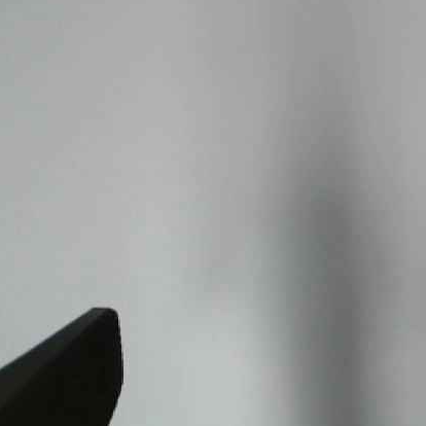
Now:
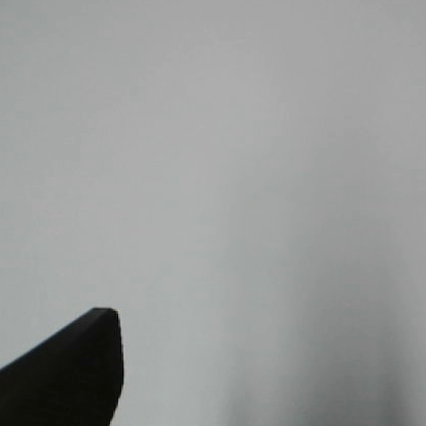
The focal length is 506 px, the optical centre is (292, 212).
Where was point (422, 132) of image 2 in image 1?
out of view
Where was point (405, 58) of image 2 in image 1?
[418, 159]
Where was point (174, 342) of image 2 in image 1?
out of view
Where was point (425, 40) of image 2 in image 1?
out of view
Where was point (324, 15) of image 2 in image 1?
[324, 104]
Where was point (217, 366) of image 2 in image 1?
out of view
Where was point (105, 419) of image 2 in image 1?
on the gripper
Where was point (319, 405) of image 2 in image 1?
out of view
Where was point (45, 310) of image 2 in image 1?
out of view
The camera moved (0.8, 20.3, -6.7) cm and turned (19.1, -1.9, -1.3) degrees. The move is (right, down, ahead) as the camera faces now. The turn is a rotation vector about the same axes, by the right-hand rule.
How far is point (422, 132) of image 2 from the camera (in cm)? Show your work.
Same point in image 1: out of view, so can't triangulate
Estimated depth: about 38.2 cm
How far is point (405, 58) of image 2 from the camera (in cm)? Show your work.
Same point in image 1: (418, 159)
Lens distortion: small
With the camera's turn undone = (418, 159) rotated by (-19.1, 1.9, 1.3) degrees = (438, 333)
Parallax in y = 333 - 58 = 275 px
Pixels from centre = 333 - 212 = 121 px
Depth = (focal length * move down - pixels from centre * move ahead) / parallax = (506 * 20.3 - 121 * (-6.7)) / 275 = (10271.8 - (-810.7)) / 275 = 11082.5 / 275 = 40.3 cm
